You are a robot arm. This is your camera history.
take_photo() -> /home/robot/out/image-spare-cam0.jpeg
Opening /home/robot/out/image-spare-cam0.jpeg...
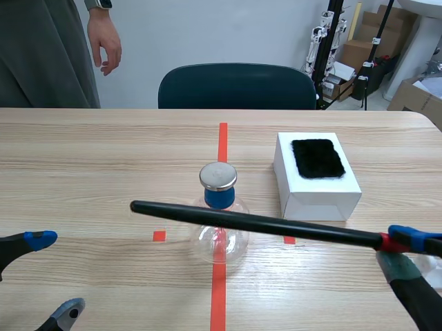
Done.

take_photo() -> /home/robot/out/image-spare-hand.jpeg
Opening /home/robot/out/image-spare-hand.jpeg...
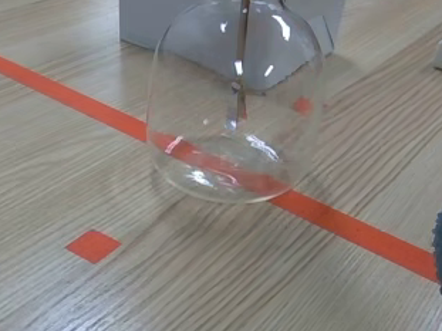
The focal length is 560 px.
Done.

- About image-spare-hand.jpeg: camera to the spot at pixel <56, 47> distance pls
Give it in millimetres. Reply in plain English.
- 476 millimetres from the camera.
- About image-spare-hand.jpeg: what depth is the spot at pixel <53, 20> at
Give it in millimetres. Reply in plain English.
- The depth is 534 millimetres.
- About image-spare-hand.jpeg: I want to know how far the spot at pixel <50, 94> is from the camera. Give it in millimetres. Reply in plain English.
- 401 millimetres, roughly.
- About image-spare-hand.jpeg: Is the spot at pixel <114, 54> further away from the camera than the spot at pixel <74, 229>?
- Yep
